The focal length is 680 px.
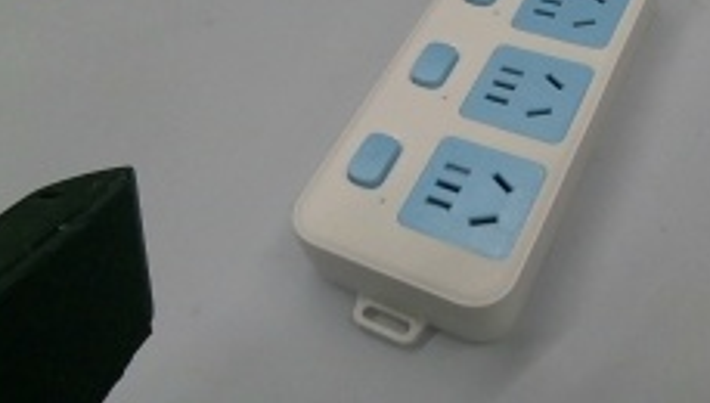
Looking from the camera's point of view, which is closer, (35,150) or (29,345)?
(29,345)

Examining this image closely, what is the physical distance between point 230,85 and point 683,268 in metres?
0.185

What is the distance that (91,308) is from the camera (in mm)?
82

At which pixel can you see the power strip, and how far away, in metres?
(482, 116), 0.208 metres

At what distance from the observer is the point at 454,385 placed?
19.4 centimetres

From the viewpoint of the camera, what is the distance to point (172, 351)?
0.219 m

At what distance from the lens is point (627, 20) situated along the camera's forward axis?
218 mm

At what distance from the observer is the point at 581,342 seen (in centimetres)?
19.2

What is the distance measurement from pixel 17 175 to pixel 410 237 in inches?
6.72

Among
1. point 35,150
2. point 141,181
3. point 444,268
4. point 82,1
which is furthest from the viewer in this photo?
point 82,1

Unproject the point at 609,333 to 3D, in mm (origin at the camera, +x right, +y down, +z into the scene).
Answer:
(75, 39, 191)

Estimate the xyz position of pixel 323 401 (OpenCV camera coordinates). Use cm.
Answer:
(-0.8, 5.8, 20.0)

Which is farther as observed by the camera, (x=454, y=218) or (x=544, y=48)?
(x=544, y=48)

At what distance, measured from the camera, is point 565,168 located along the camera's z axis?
0.192 meters

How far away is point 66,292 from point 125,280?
11mm

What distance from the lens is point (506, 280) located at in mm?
177

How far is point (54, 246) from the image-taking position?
0.249 ft
